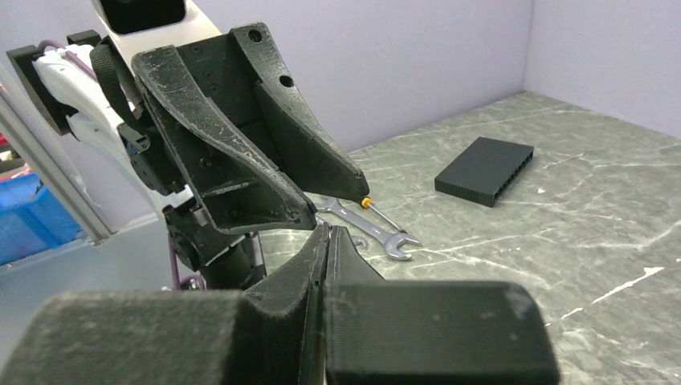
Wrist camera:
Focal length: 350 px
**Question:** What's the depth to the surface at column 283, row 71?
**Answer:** 194 millimetres.

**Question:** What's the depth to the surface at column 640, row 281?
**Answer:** 380 millimetres.

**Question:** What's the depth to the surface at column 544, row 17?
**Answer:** 747 millimetres.

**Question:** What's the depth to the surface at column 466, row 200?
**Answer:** 551 millimetres.

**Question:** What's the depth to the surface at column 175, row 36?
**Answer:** 189 millimetres.

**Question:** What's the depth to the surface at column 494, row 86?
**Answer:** 843 millimetres.

